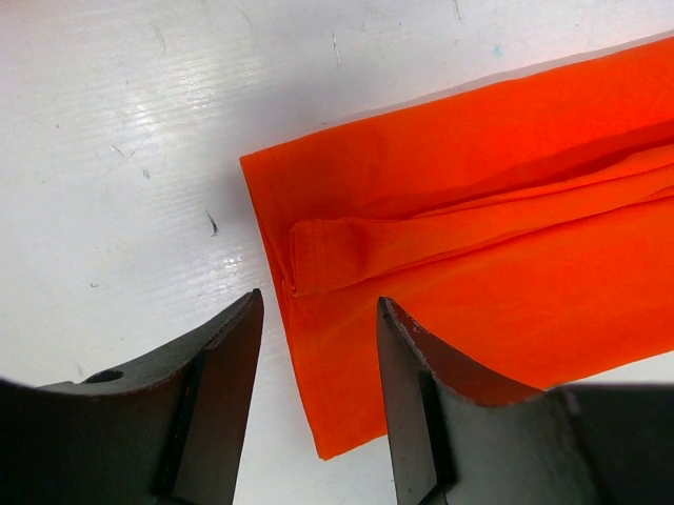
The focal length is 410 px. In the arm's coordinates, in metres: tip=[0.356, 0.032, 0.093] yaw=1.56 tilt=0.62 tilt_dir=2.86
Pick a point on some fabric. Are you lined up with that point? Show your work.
Fabric: at (507, 207)
Spot straight below the gripper: (300, 250)
Error right in the picture ≈ 0.117 m
Error up in the picture ≈ 0.020 m
Picture right, in the arm's axes = (cos(yaw), sin(yaw)) = (cos(1.56), sin(1.56)) = (0.011, 1.000)
Picture up, in the arm's axes = (-sin(yaw), cos(yaw)) = (-1.000, 0.011)
Move = error right · picture right + error up · picture up = 0.117 · (0.011, 1.000) + 0.020 · (-1.000, 0.011) = (-0.019, 0.117) m
Target = tip + move = (0.356, 0.032) + (-0.019, 0.117) = (0.337, 0.149) m
Length of the move = √((-0.019)² + 0.117²) = 0.119 m
Lined up (within 0.02 m)? 0.119 ≥ 0.02, so no
